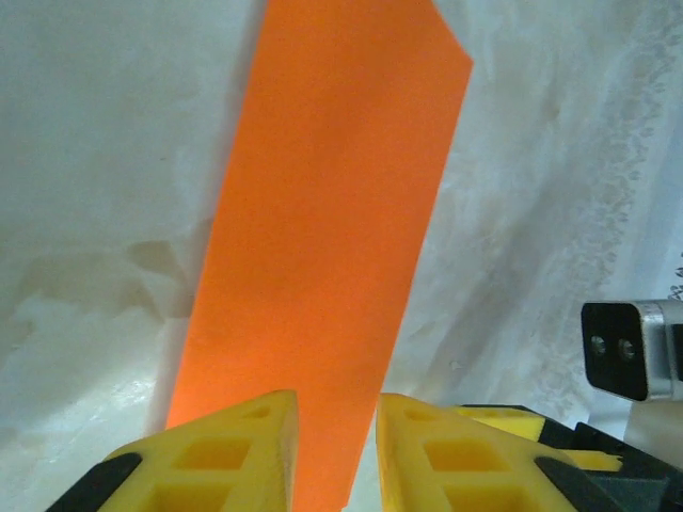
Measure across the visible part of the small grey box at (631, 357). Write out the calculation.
Physical size: about 4.4 cm
Opposite edges: (631, 301), (631, 400)
Size in pixels = 400 - 301 = 99 px
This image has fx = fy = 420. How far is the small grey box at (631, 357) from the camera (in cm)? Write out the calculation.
Depth = focal length * physical size / size in pixels = 420 * 4.4 / 99 = 18.7 cm
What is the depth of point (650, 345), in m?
0.167
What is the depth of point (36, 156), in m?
0.077
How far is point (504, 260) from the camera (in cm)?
23.8
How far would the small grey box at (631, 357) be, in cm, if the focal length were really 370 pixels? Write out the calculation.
Depth = focal length * physical size / size in pixels = 370 * 4.4 / 99 = 16.4 cm
